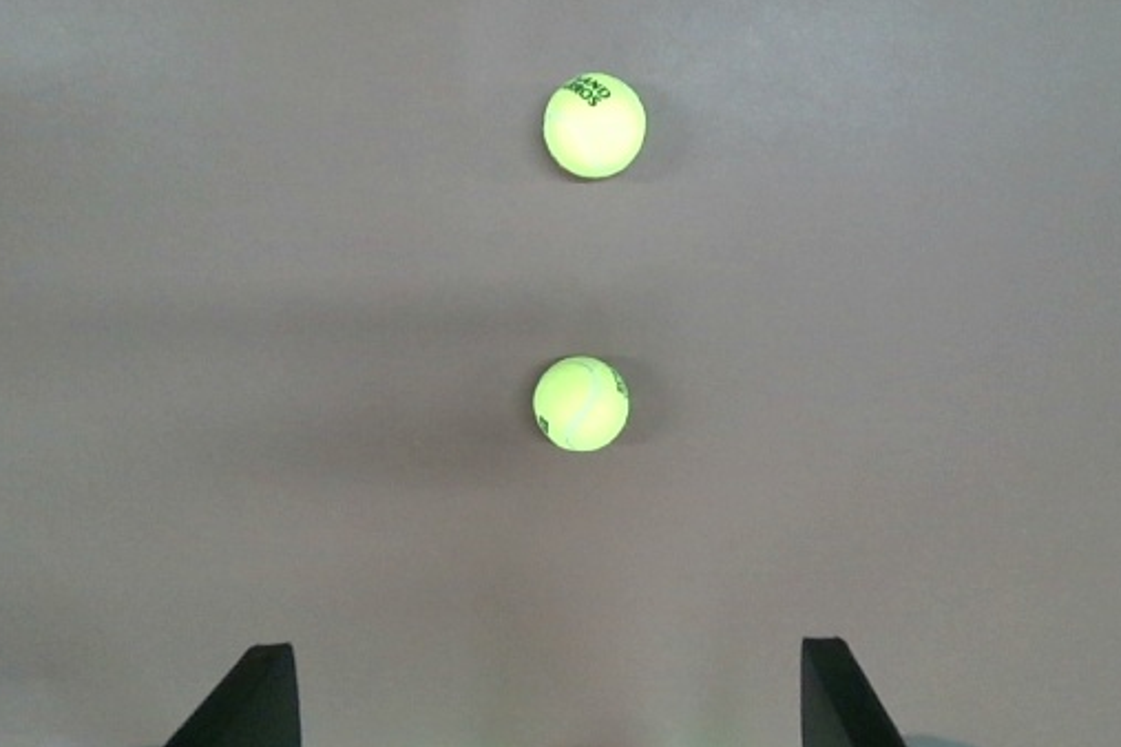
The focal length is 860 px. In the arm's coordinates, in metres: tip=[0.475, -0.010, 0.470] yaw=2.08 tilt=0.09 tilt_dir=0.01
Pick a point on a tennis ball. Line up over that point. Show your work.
Tennis ball: at (580, 396)
Where the gripper would land: (613, 298)
Gap right in the image ~ -0.022 m
Gap up in the image ~ -0.061 m
Image right, in the arm's axes = (cos(yaw), sin(yaw)) = (cos(2.08), sin(2.08)) = (-0.487, 0.873)
Image up, in the arm's axes = (-sin(yaw), cos(yaw)) = (-0.873, -0.487)
Move = gap right * image right + gap up * image up = -0.022 * (-0.487, 0.873) + (-0.061) * (-0.873, -0.487) = (0.064, 0.011) m
Goal = tip + move = (0.475, -0.010) + (0.064, 0.011) = (0.539, 0.001) m
Distance to move = sqrt(0.064**2 + 0.011**2) = 0.065 m
Lined up before moving (within 0.02 m)? 0.065 >= 0.02, so no
